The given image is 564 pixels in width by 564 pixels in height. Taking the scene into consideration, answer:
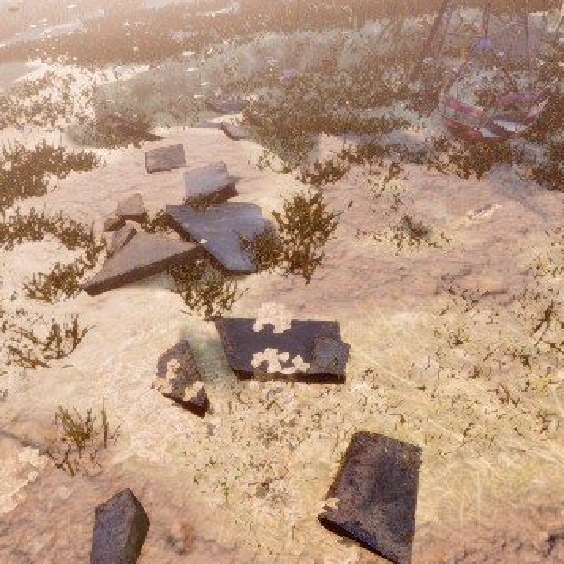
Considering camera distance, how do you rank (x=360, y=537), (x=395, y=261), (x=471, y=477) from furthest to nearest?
1. (x=395, y=261)
2. (x=471, y=477)
3. (x=360, y=537)

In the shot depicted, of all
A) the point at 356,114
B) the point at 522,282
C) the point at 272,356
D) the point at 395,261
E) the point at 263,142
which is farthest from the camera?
the point at 356,114

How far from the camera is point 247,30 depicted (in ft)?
67.7

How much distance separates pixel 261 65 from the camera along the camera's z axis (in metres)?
19.0

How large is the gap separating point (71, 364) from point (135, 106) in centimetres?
1169

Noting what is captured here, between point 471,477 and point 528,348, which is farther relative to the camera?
point 528,348

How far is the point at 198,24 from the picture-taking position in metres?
23.2

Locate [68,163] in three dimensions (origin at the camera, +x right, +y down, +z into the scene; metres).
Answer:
(-5.51, -3.06, 12.07)

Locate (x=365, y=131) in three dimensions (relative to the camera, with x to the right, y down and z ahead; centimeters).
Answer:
(204, -384, 1277)

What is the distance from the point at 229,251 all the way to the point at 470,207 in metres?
4.99

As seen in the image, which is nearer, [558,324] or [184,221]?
[558,324]

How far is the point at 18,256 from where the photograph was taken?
8.34 m

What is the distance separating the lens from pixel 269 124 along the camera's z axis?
1352 centimetres

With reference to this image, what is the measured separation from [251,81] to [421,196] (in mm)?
9564

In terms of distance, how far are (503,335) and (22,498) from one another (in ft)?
19.1

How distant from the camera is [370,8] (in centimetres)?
2016

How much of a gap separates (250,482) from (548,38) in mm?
17353

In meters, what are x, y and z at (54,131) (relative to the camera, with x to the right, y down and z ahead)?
(-6.65, -4.38, 13.47)

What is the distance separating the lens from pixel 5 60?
20647 millimetres

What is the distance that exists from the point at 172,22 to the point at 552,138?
20.9 metres

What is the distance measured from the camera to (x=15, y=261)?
27.0 ft

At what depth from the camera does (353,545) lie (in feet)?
16.0

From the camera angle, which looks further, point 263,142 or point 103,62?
point 103,62
